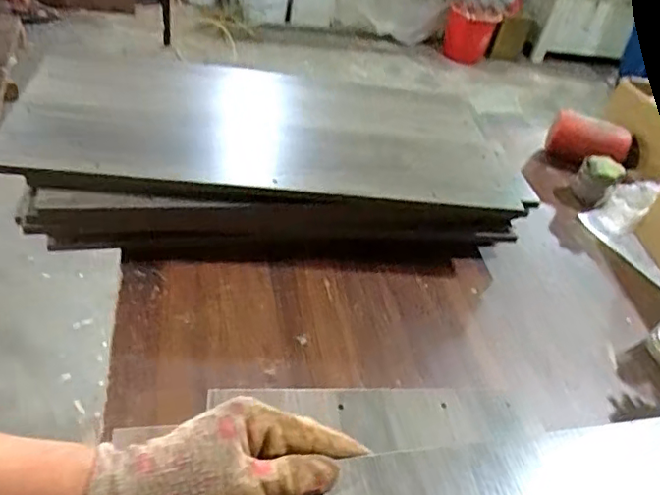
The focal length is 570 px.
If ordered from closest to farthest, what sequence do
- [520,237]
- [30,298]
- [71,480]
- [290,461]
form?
[71,480] → [290,461] → [520,237] → [30,298]

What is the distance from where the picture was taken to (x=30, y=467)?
0.988ft

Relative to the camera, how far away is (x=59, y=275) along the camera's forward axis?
1.67 metres

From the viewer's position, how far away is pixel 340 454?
1.162ft

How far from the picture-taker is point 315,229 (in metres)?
0.69

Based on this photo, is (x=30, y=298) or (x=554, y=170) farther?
(x=30, y=298)

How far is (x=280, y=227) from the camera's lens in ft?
2.22

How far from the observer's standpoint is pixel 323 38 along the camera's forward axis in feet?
8.50

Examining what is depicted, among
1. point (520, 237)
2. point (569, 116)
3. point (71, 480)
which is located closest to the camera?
point (71, 480)

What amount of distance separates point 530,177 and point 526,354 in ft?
1.29

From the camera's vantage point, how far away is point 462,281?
2.334ft

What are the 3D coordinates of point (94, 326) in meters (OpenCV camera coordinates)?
(-0.632, 0.213, 1.543)

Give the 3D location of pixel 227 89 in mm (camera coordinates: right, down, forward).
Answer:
(-144, -221, 804)

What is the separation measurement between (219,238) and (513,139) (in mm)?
570

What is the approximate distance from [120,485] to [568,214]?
0.72 meters

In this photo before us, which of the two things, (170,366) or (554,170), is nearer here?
(170,366)

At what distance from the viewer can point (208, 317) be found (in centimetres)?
61.0

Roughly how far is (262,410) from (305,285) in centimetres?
31.5

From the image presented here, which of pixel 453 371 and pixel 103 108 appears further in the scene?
pixel 103 108

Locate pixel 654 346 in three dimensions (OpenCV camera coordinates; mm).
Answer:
(383, 116, 677)

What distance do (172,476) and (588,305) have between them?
581mm

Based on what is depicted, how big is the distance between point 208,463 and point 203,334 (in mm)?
286

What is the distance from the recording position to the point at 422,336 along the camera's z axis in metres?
0.64
